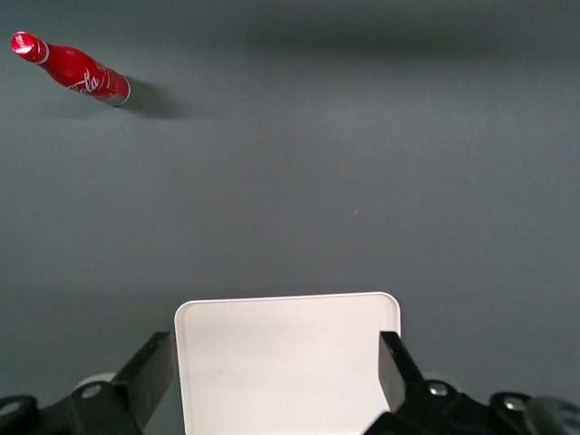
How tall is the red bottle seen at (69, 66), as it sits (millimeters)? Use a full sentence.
In this pose, the height of the red bottle seen at (69, 66) is 167 mm.

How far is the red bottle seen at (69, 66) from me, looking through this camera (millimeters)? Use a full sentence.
From where the picture was taken, the red bottle seen at (69, 66) is about 440 mm away.

